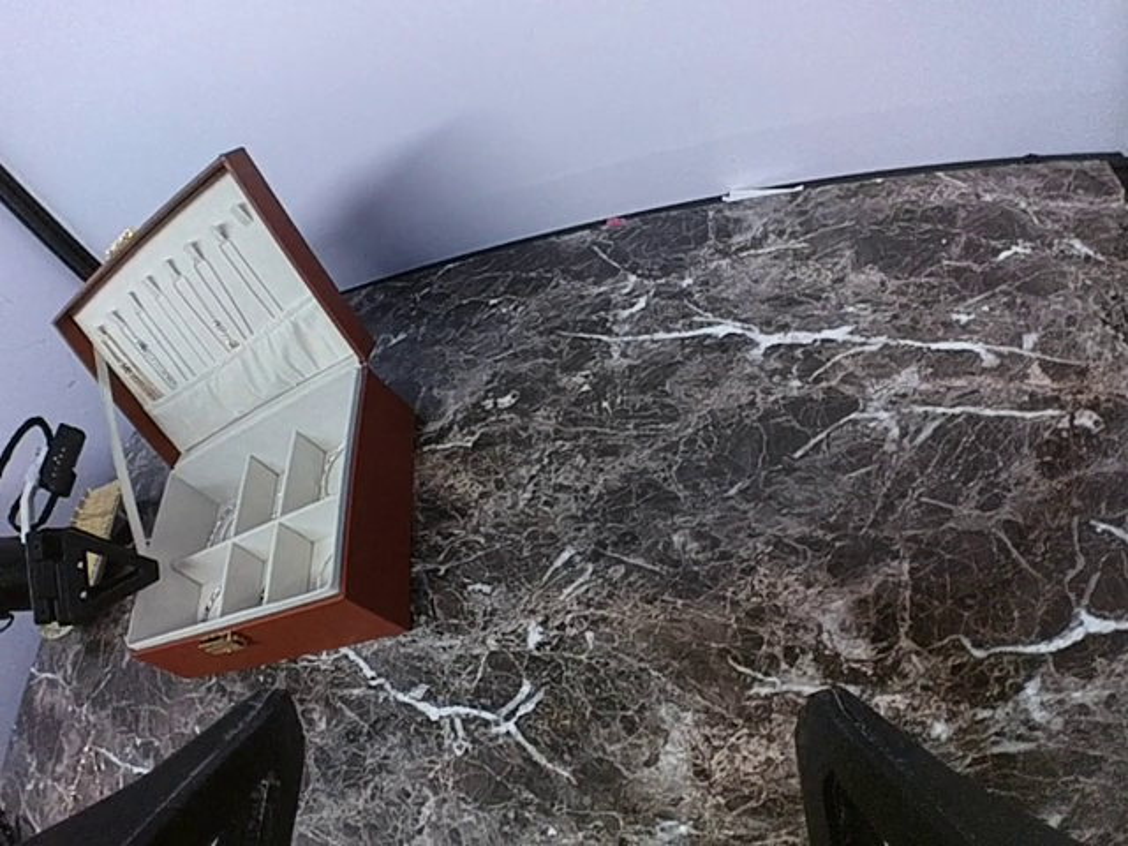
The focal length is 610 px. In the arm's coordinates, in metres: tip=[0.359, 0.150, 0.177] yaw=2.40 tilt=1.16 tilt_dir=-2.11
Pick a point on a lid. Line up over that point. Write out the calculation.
Lid: at (214, 312)
Where the gripper would land: (725, 779)
Offset right in the picture ≈ -0.291 m
Offset up in the picture ≈ 0.297 m
Picture right, in the arm's axes = (cos(yaw), sin(yaw)) = (cos(2.40), sin(2.40)) = (-0.737, 0.675)
Picture up, in the arm's axes = (-sin(yaw), cos(yaw)) = (-0.675, -0.737)
Move = offset right * picture right + offset up * picture up = -0.291 * (-0.737, 0.675) + 0.297 * (-0.675, -0.737) = (0.014, -0.415) m
New position = tip + move = (0.359, 0.150) + (0.014, -0.415) = (0.373, -0.265) m
Distance to move = sqrt(0.014^2 + (-0.415)^2) = 0.415 m
Lined up to begin with (within 0.02 m)? 0.415 >= 0.02, so no
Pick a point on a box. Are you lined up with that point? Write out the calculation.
Box: at (233, 344)
Where the gripper would land: (725, 779)
Offset right in the picture ≈ -0.292 m
Offset up in the picture ≈ 0.288 m
Picture right, in the arm's axes = (cos(yaw), sin(yaw)) = (cos(2.40), sin(2.40)) = (-0.737, 0.675)
Picture up, in the arm's axes = (-sin(yaw), cos(yaw)) = (-0.675, -0.737)
Move = offset right * picture right + offset up * picture up = -0.292 * (-0.737, 0.675) + 0.288 * (-0.675, -0.737) = (0.021, -0.409) m
New position = tip + move = (0.359, 0.150) + (0.021, -0.409) = (0.380, -0.259) m
Distance to move = sqrt(0.021^2 + (-0.409)^2) = 0.410 m
Lined up (within 0.02 m)? 0.410 >= 0.02, so no
